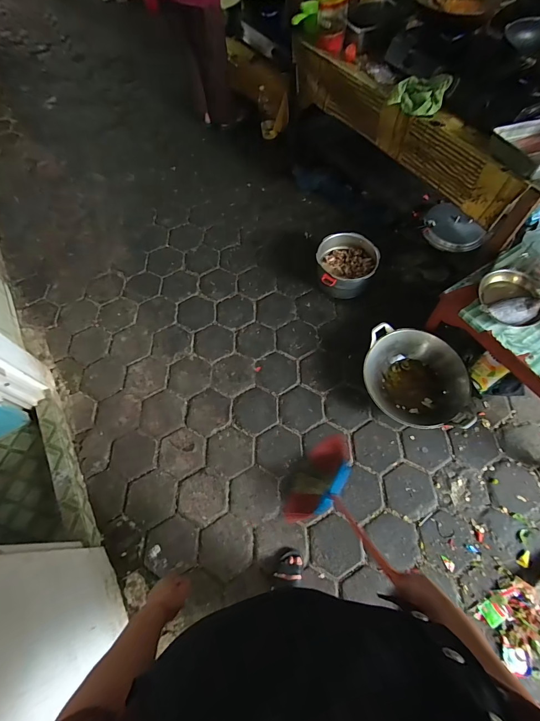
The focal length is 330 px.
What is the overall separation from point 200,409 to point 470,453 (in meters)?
1.134

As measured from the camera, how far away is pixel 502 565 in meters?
1.117

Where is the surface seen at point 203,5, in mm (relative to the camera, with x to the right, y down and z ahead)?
(-337, -1813, 1734)

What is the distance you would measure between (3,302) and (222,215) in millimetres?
1205

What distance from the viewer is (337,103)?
1615mm

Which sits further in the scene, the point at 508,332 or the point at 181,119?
the point at 181,119

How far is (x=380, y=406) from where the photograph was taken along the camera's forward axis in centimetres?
129.7

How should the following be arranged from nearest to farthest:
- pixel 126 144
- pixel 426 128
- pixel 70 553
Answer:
pixel 70 553, pixel 426 128, pixel 126 144

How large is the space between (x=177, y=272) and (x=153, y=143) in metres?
1.082

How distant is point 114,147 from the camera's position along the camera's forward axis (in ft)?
7.271

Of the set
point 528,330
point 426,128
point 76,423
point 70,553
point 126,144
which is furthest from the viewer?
point 126,144

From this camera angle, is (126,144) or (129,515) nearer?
(129,515)

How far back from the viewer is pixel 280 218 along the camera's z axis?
6.471 feet

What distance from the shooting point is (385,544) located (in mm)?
1176

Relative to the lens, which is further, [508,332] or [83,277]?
[83,277]

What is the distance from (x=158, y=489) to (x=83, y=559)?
0.318 meters

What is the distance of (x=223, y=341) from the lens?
5.215ft

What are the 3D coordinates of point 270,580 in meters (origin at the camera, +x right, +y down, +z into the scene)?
(0.002, 0.777, 1.138)

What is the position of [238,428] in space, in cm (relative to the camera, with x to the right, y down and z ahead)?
(-13.3, 29.5, 140.0)

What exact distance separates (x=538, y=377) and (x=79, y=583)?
160.9 centimetres

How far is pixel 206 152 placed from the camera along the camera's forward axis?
7.129ft

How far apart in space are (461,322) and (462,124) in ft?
2.441

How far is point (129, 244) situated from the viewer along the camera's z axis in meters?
1.893
